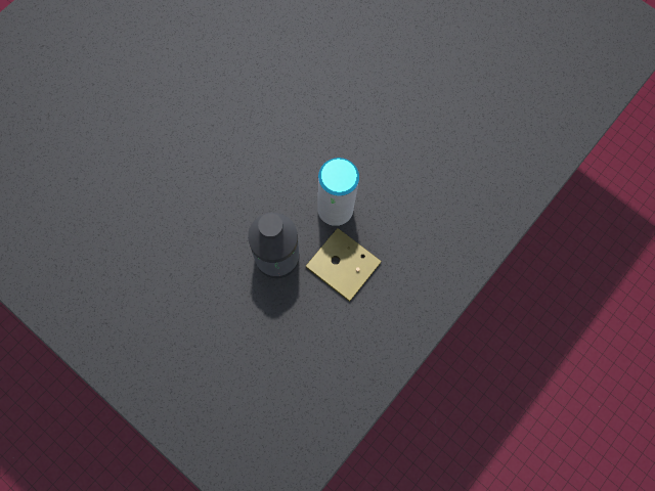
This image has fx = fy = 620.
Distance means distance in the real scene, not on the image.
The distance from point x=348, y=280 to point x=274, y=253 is 6 inches.
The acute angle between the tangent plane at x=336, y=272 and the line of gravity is 90°.
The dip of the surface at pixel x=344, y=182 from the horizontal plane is 0°.
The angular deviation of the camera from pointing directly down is 16°.
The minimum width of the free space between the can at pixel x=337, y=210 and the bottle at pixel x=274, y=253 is 2 inches.
